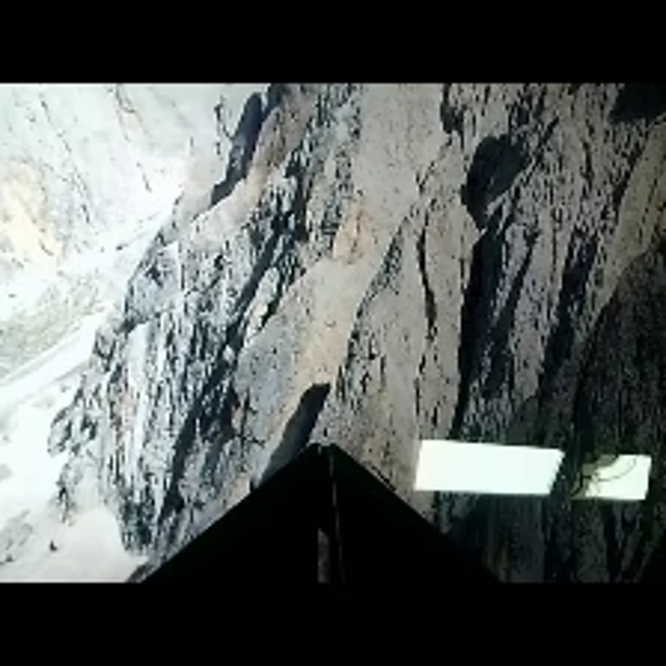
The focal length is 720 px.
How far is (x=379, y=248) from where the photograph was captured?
22.31 inches

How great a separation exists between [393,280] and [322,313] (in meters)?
0.07

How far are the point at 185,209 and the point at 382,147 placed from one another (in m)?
0.17

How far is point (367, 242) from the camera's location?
0.56m

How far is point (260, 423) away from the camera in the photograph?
0.54 metres

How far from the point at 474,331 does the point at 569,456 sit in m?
0.16

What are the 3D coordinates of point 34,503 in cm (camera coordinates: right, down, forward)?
(-18.4, 10.7, 47.6)

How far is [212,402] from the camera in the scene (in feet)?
1.71

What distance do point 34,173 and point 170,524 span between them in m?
0.26

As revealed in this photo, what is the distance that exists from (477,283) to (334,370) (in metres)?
0.15

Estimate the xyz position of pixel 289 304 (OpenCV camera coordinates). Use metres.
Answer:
(-0.015, -0.029, 0.540)

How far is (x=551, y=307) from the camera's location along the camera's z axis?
63.5 cm

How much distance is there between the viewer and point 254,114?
51.7cm

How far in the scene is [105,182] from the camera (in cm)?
47.8

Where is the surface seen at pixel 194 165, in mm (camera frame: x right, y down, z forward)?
(-81, -125, 502)

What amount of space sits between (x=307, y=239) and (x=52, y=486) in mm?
252

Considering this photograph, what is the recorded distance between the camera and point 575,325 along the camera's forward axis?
0.65 meters

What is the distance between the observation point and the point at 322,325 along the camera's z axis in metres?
0.55
